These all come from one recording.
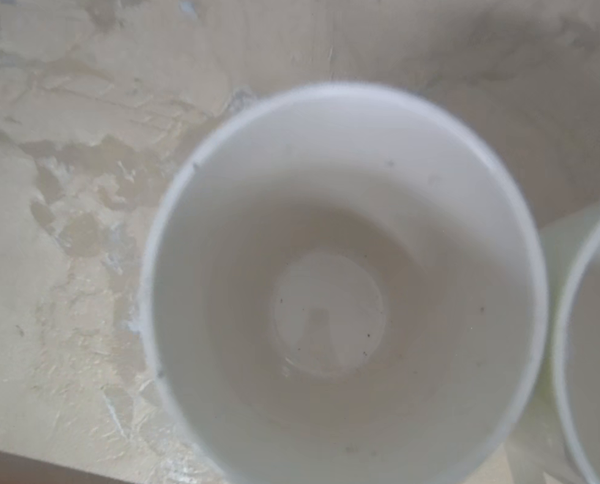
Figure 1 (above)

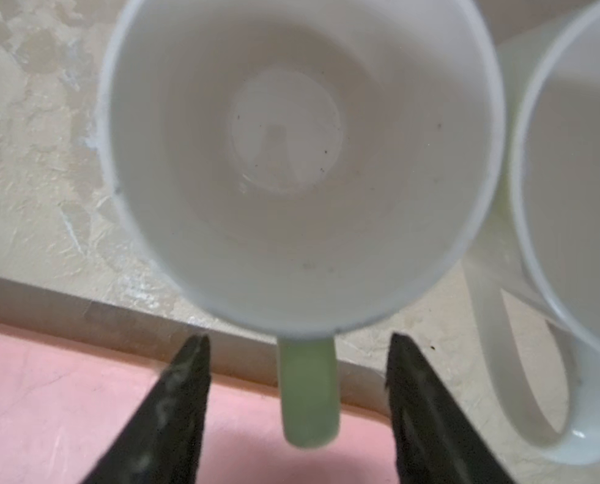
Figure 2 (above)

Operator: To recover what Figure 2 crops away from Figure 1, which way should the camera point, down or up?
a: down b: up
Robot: b
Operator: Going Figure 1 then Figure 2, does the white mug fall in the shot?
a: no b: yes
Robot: a
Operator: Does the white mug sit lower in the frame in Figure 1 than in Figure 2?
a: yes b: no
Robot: a
